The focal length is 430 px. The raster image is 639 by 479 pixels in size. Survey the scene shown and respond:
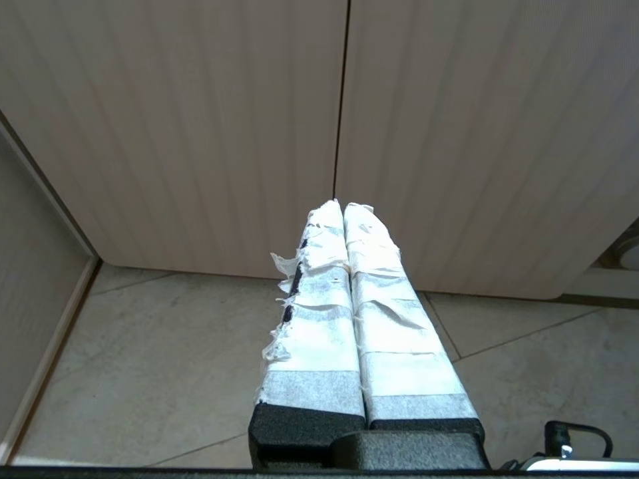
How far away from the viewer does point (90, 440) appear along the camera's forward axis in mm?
673

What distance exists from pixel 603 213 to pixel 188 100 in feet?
1.836

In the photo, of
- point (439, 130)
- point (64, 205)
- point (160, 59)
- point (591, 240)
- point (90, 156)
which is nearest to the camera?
point (160, 59)

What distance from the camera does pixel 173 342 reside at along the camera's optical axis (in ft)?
2.554

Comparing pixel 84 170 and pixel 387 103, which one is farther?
pixel 84 170

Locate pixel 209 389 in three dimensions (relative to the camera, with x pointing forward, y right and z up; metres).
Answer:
(0.728, -0.185, -0.255)

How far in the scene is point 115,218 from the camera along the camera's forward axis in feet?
2.255

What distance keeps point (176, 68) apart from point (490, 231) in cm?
48.1

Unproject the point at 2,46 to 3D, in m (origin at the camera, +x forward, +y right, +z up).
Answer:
(0.450, -0.333, 0.202)

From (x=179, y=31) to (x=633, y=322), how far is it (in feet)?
2.999

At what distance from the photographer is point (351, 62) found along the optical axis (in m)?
0.442

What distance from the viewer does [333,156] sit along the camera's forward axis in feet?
1.808

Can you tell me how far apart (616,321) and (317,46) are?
2.550 feet

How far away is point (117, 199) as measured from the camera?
648mm

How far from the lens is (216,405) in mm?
712

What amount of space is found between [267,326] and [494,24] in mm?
598

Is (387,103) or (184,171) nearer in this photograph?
(387,103)

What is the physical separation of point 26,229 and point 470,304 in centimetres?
77.9

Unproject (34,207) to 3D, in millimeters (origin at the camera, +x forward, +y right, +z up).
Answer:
(666, -444, 50)

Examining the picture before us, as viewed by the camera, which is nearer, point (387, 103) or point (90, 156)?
point (387, 103)

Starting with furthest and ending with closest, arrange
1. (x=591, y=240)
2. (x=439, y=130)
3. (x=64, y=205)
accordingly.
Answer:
1. (x=64, y=205)
2. (x=591, y=240)
3. (x=439, y=130)

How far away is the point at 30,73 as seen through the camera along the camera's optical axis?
474 millimetres

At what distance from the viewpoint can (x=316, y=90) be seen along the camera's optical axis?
471 millimetres
